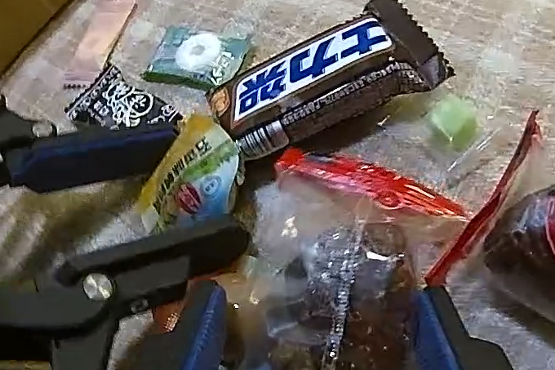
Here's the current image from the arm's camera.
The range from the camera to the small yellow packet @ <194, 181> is 145 mm.
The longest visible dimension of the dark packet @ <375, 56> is 69 mm.
